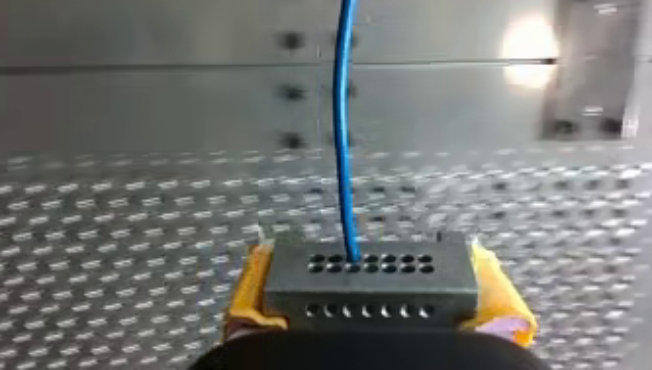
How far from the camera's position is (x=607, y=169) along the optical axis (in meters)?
0.374

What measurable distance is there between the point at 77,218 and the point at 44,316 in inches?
2.85

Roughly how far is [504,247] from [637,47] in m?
0.149

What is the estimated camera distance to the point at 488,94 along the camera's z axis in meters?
0.361

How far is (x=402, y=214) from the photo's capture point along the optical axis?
38.1 cm

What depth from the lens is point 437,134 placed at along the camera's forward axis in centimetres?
36.8

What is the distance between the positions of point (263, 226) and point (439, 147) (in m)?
0.124

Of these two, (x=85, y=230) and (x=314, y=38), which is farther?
(x=85, y=230)

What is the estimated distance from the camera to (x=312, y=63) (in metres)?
0.356

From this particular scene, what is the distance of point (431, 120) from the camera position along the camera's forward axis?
36.5cm

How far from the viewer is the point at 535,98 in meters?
0.361

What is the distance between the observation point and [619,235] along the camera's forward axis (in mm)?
386

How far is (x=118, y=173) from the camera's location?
37.4 centimetres

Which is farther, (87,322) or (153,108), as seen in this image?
(87,322)

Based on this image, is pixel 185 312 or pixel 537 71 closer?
pixel 537 71

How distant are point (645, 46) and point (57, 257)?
390mm

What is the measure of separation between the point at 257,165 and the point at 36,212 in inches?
5.50

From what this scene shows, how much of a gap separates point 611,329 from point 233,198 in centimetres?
27.6

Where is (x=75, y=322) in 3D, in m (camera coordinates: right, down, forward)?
(-0.163, 0.090, 0.399)

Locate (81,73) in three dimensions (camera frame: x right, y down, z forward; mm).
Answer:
(-144, -66, 358)

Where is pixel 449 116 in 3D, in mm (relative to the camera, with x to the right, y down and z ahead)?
(77, -43, 365)
